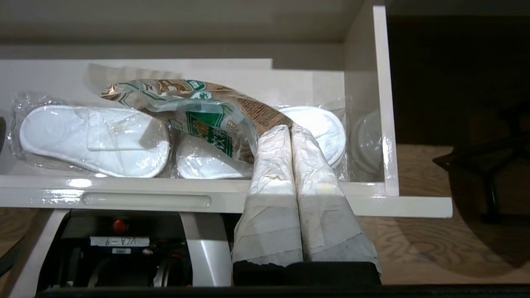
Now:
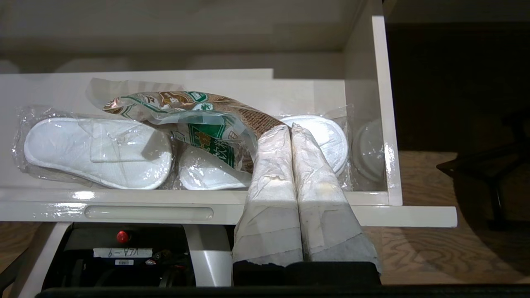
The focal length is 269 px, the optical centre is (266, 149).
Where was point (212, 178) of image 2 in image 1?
[210, 167]
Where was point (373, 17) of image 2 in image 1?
[374, 7]
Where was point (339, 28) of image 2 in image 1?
[339, 18]
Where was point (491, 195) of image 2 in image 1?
[485, 189]
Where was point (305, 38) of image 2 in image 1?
[305, 28]
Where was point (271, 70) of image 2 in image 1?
[270, 60]
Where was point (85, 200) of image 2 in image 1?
[82, 188]
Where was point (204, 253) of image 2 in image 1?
[201, 242]
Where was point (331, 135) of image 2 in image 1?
[330, 126]
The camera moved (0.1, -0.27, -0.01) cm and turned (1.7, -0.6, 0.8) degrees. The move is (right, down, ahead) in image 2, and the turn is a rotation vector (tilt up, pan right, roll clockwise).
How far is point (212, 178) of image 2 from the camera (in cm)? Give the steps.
Match in image 1: (210, 167)
Lens distortion: small
With the camera's turn undone = (210, 167) rotated by (-1.7, 0.6, -0.8) degrees = (213, 176)
Parallax in y = 176 - 178 = -2 px, too small to triangulate
Depth by eye ≈ 41.7 cm
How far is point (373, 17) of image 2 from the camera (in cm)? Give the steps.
Match in image 1: (374, 7)
Lens distortion: small
With the camera's turn undone = (374, 7) rotated by (-1.7, 0.6, -0.8) degrees = (374, 15)
Parallax in y = 15 - 17 = -2 px, too small to triangulate
Depth by eye ≈ 31.9 cm
